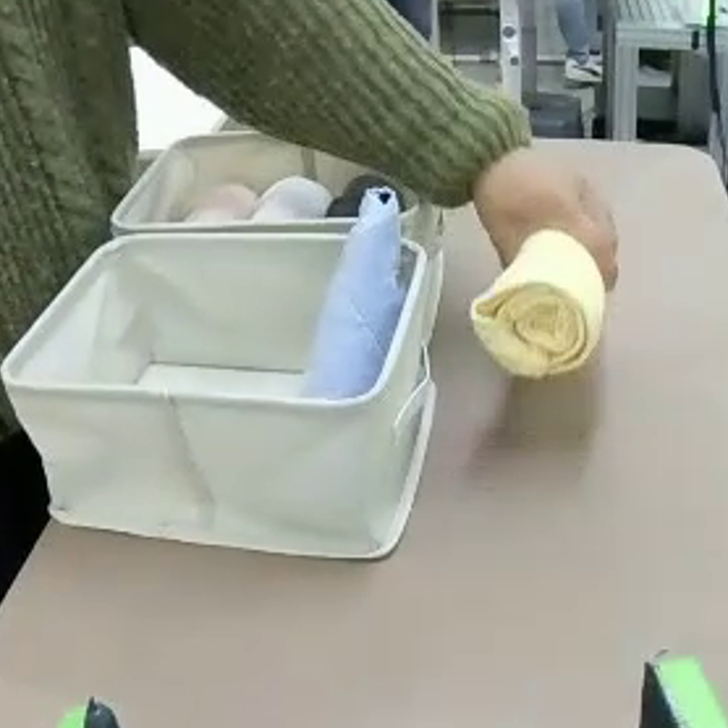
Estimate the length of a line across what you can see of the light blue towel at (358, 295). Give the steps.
Physical span ≈ 5.3 cm
Opposite edges: (330, 288), (401, 307)
Apparent span = sqrt((401 - 330)^2 + (307 - 288)^2) = 73 px
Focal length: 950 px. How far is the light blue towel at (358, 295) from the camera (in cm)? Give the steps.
Distance = focal length * physical span / apparent span = 950 * 5.3 / 73 = 69.0 cm
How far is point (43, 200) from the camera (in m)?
0.740
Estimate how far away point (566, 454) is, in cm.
72.7
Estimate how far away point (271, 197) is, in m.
0.973
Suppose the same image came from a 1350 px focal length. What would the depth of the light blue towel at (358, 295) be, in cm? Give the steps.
Distance = focal length * physical span / apparent span = 1350 * 5.3 / 73 = 98.0 cm
